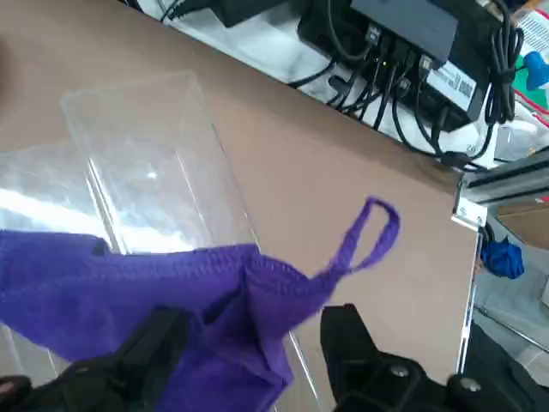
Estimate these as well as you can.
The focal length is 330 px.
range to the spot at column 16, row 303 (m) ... 0.189
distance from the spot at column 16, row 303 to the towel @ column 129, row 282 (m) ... 0.072
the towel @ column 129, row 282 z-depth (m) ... 0.178
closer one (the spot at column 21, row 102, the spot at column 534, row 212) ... spot at column 21, row 102
